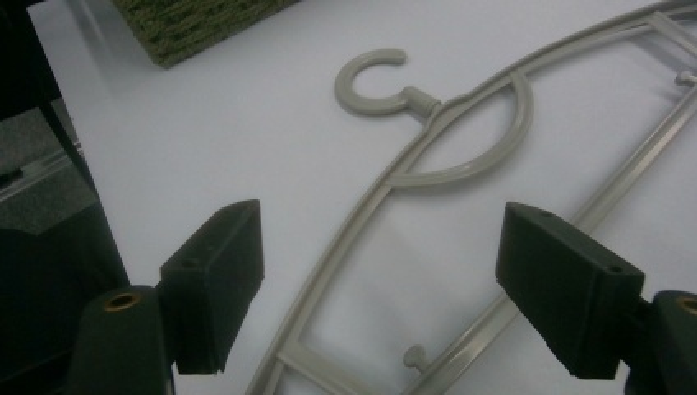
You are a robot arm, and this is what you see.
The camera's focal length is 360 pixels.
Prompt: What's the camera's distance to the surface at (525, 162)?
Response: 0.208 m.

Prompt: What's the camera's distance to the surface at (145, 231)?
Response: 0.214 m.

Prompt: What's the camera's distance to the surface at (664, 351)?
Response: 0.057 m.

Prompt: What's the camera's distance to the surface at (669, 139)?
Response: 0.200 m.

